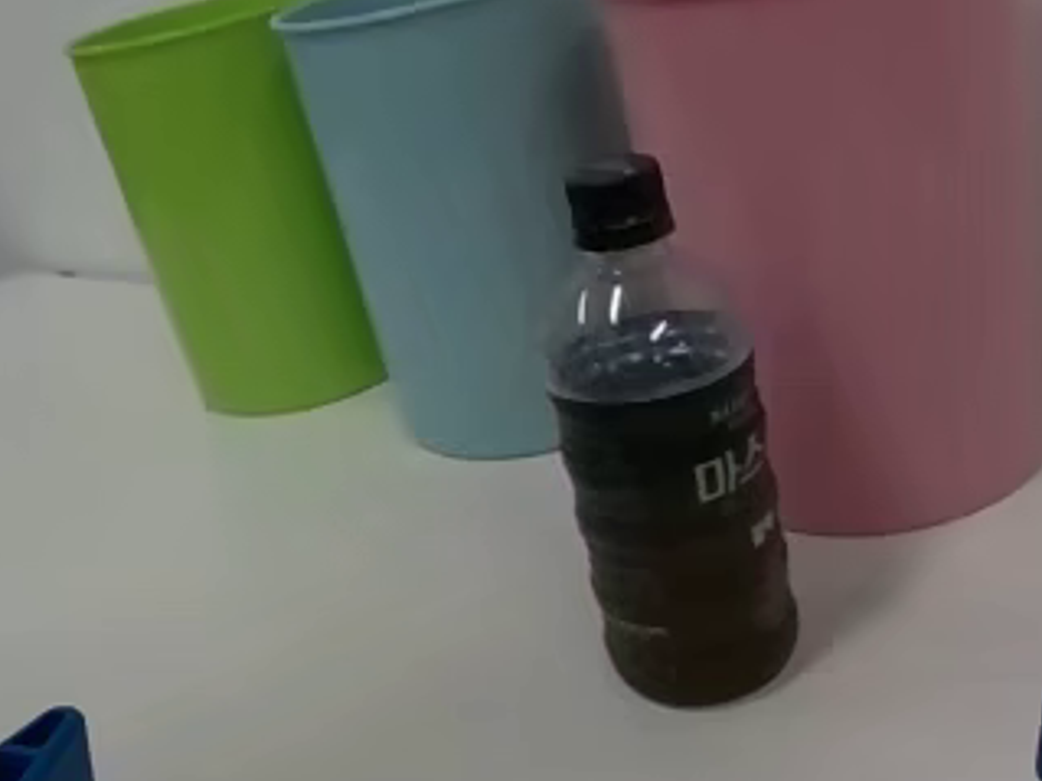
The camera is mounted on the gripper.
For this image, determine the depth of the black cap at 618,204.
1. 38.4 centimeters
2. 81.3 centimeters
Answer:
1.
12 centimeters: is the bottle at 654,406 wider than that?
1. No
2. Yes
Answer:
1.
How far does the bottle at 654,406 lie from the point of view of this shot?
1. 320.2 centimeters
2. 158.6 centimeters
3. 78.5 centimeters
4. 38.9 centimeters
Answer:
4.
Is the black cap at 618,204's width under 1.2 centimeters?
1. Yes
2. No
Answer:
2.
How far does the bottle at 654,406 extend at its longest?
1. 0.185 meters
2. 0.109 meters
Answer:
1.
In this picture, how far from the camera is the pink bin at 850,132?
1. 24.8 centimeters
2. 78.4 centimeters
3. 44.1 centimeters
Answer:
3.
